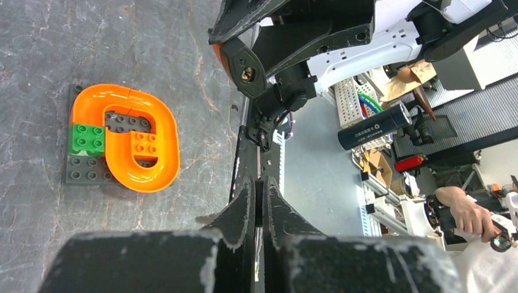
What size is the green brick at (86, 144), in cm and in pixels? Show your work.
Physical span ≈ 3.5 cm
Opposite edges: (85, 156), (88, 125)
Apparent span = √((88 - 85)² + (156 - 125)²) = 31 px
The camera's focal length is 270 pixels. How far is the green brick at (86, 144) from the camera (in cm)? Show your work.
Distance from the camera = focal length × physical span / apparent span = 270 × 3.5 / 31 = 30.5 cm
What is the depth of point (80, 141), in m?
0.286
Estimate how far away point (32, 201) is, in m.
0.263
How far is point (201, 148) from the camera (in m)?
0.442
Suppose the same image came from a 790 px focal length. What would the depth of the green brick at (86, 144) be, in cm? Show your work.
Distance from the camera = focal length × physical span / apparent span = 790 × 3.5 / 31 = 89.2 cm
